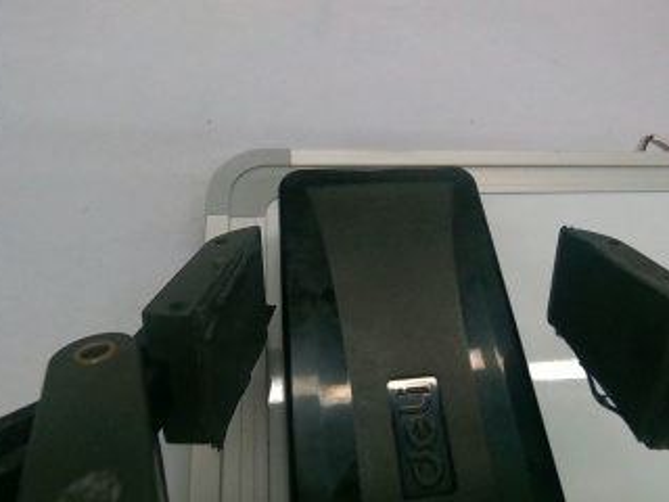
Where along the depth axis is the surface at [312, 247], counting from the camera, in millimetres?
Approximately 105 mm.
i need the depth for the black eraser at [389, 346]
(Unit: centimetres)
Approximately 9.4 cm.
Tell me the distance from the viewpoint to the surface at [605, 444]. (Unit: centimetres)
Approximately 11.8 cm.
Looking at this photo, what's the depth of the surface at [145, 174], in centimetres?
Approximately 15.5 cm.
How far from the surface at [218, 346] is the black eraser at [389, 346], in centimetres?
Approximately 3.7 cm.
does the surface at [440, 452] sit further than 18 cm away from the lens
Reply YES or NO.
NO.
